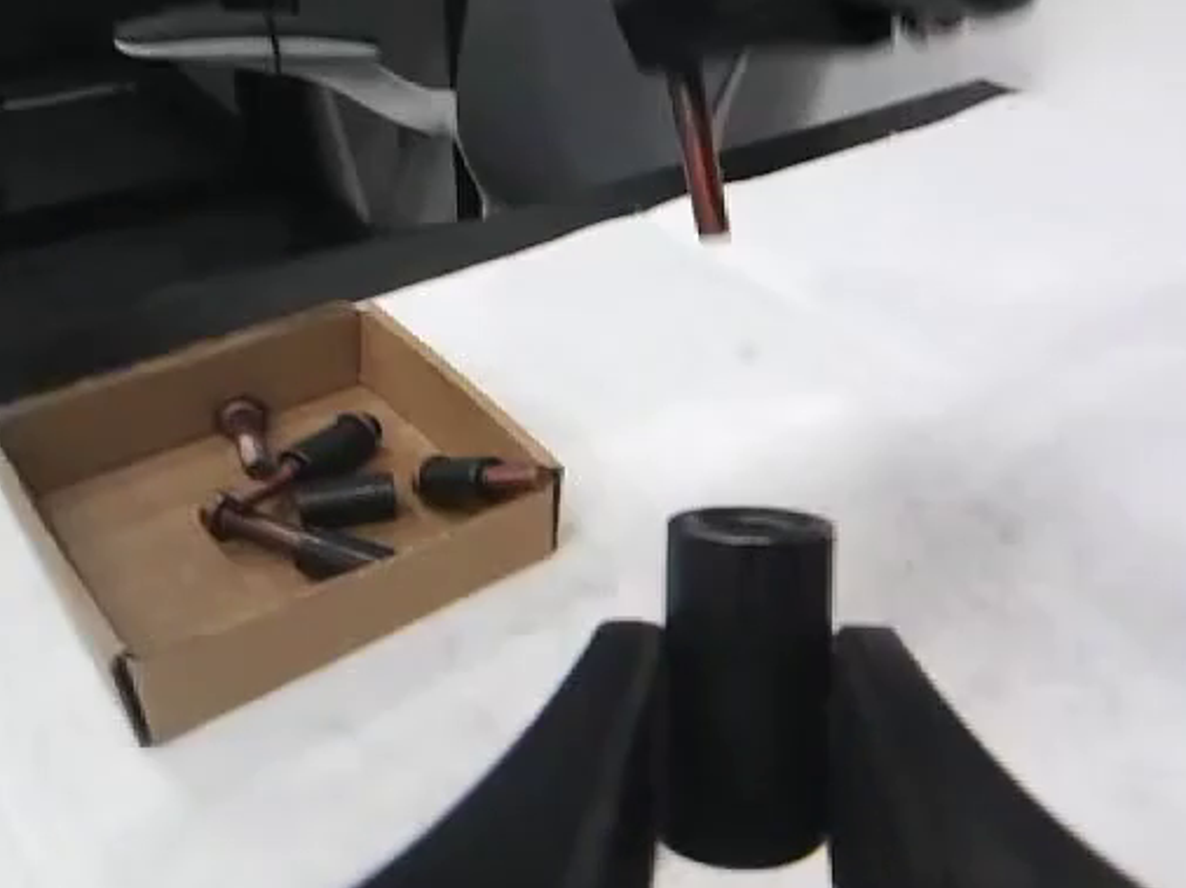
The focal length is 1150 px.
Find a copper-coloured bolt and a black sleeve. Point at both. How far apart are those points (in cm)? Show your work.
Copper-coloured bolt: at (697, 160), depth ≈ 29.2 cm
Black sleeve: at (748, 568), depth ≈ 10.7 cm
Gap across the image ≈ 7.6 cm
Depth gap = 29.2 − 10.7 = 18.5 cm
Total distance = √(gap across the image² + depth gap²) = √(7.6² + 18.5²) = 20.0 cm
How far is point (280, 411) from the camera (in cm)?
49.7
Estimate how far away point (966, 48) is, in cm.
94.7
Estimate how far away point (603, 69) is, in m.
1.071
